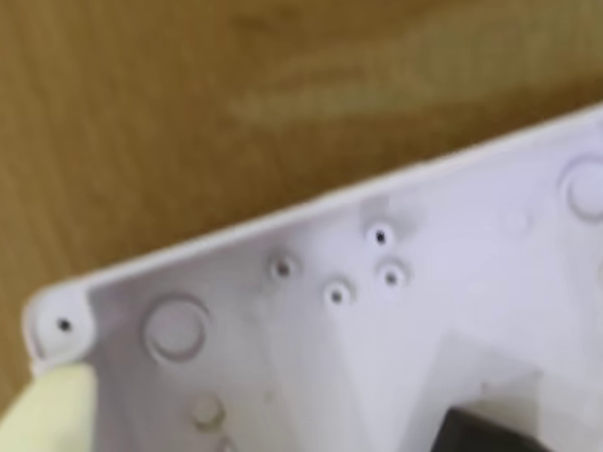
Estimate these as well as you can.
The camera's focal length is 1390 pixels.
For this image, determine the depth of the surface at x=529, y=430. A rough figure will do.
approx. 26 centimetres

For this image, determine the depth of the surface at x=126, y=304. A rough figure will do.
approx. 26 centimetres

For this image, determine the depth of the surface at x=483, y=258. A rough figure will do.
approx. 26 centimetres

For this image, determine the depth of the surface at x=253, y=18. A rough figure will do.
approx. 26 centimetres

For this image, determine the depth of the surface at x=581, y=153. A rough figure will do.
approx. 26 centimetres

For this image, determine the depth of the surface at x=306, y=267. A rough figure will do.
approx. 26 centimetres

